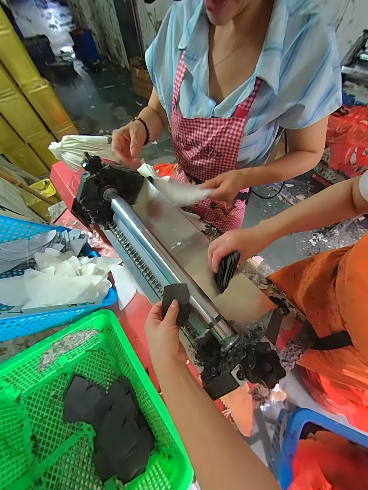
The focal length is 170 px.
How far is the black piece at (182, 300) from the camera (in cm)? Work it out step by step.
Edge pixels: (177, 283), (179, 327)
Actual size ≈ 8.6 cm
Size in the image = sqrt((179 - 177)^2 + (327 - 283)^2) = 44 px
Depth = focal length * actual size / size in the image = 170 * 8.6 / 44 = 33.2 cm
